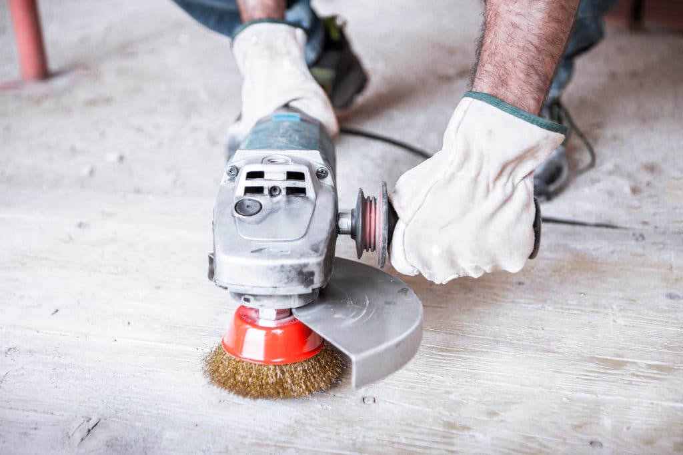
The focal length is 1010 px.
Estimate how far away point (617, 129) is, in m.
1.678
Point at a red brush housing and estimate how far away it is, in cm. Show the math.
Location: (269, 338)
Opposite edges: (226, 333), (323, 344)
Size in pixels = sqrt((323 - 226)^2 + (344 - 333)^2) = 98 px
Physical size: about 9.4 cm
Depth = focal length * physical size / size in pixels = 1010 * 9.4 / 98 = 96.9 cm
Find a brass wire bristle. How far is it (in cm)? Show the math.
Location: (273, 374)
Opposite edges: (205, 375), (340, 372)
Size in pixels = sqrt((340 - 205)^2 + (375 - 372)^2) = 135 px
Physical size: about 13.4 cm
Depth = focal length * physical size / size in pixels = 1010 * 13.4 / 135 = 100.3 cm
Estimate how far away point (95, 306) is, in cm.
114.2
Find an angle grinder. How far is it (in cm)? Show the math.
Location: (304, 260)
Opposite edges: (249, 134), (367, 382)
Size in pixels = sqrt((367 - 249)^2 + (382 - 134)^2) = 275 px
Physical size: about 26.4 cm
Depth = focal length * physical size / size in pixels = 1010 * 26.4 / 275 = 97.0 cm
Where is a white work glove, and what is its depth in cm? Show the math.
Location: (473, 193)
Opposite edges: (424, 275), (522, 111)
Size in pixels = sqrt((522 - 424)^2 + (275 - 111)^2) = 191 px
Physical size: about 19.1 cm
Depth = focal length * physical size / size in pixels = 1010 * 19.1 / 191 = 101.0 cm
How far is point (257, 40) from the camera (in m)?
1.345
